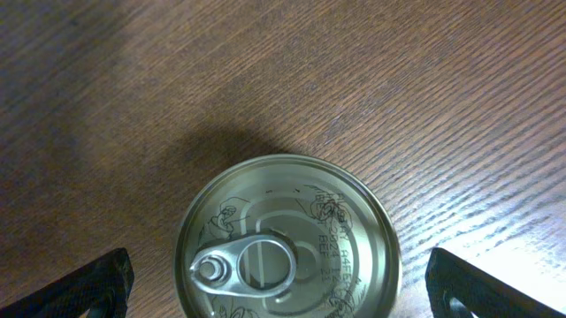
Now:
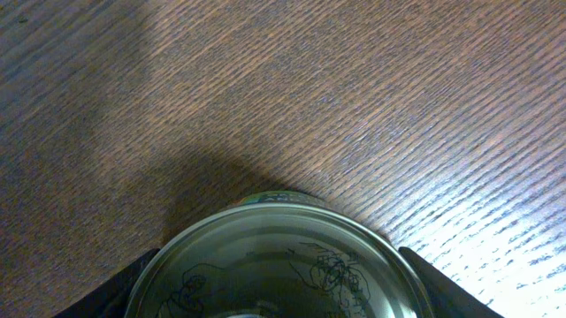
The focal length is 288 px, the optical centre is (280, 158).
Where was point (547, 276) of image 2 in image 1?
[480, 226]
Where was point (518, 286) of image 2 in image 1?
[458, 233]
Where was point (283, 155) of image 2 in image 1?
[277, 130]
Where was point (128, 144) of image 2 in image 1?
[156, 120]
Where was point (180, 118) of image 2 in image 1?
[197, 100]
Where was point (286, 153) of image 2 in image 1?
[279, 128]
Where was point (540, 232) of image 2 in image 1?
[475, 192]
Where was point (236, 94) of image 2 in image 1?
[241, 82]
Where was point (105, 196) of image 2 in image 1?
[138, 160]
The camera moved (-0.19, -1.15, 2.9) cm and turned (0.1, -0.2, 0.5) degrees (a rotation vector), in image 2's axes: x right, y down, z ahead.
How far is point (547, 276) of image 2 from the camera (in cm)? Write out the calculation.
Match in image 1: (480, 226)
Lens distortion: small
With the camera's turn undone = (480, 226) rotated by (-0.1, 0.2, -0.5) degrees = (482, 225)
Disparity in x = 482 - 547 = -65 px
Pixels from centre = 482 - 280 = 202 px
Depth = (focal length * move right - pixels from centre * move ahead) / disparity = (288 * (-0.19) - 202 * 2.9) / (-65) = (-54.72 - 585.8) / (-65) = -640.52 / (-65) = 9.9 cm
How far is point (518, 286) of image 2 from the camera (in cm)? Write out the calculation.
Match in image 1: (458, 233)
Lens distortion: small
With the camera's turn undone = (458, 233) rotated by (-0.1, 0.2, -0.5) degrees = (460, 232)
Disparity in x = 460 - 518 = -58 px
Pixels from centre = 460 - 280 = 180 px
Depth = (focal length * move right - pixels from centre * move ahead) / disparity = (288 * (-0.19) - 180 * 2.9) / (-58) = (-54.72 - 522) / (-58) = -576.72 / (-58) = 9.9 cm
